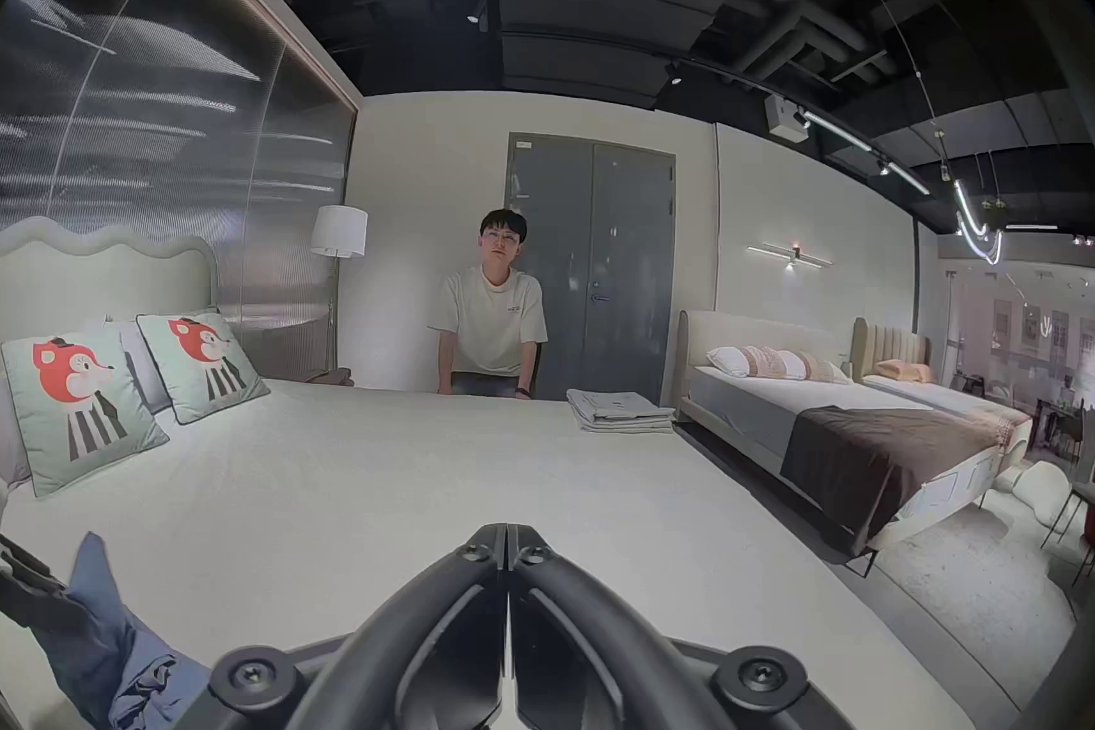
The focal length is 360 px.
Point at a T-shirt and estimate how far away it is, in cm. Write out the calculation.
Pixel: (493, 319)
Edges: (434, 315), (544, 325)
Span in pixels = √((544 - 434)² + (325 - 315)²) = 110 px
True span ≈ 45.8 cm
Distance from the camera = focal length · true span / span in pixels = 360 · 45.8 / 110 = 149.9 cm
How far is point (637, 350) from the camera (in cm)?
291.9
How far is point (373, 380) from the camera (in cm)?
283.7
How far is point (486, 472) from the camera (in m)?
0.738
